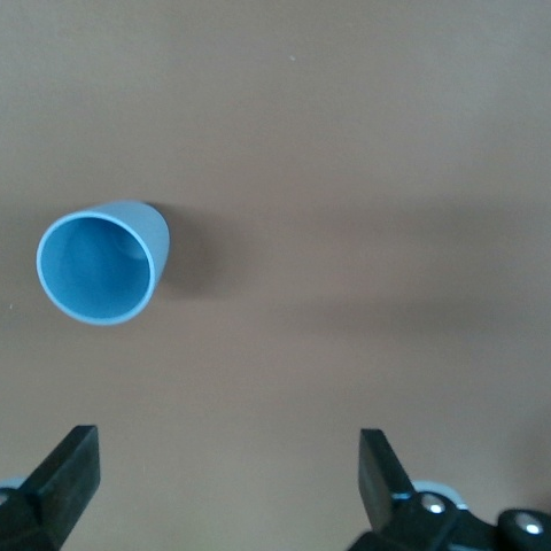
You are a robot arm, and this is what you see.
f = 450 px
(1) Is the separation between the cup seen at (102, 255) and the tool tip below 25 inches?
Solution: Yes
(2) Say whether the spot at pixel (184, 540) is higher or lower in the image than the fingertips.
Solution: Lower
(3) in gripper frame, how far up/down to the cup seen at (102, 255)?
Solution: 2.1 inches up
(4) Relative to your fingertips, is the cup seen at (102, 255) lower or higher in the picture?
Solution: Higher
